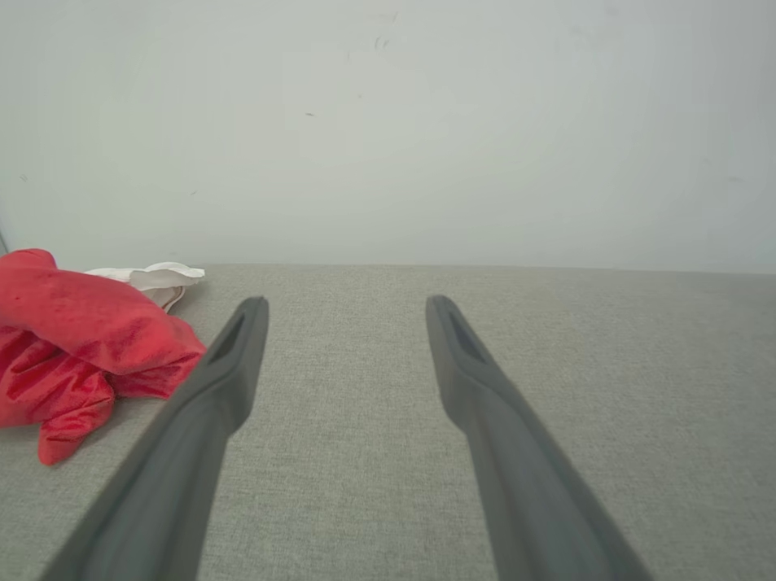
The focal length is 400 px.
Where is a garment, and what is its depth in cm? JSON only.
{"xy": [62, 341], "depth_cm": 24.1}
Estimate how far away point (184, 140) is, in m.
0.62
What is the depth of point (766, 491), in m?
0.20
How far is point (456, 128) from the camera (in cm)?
58.2
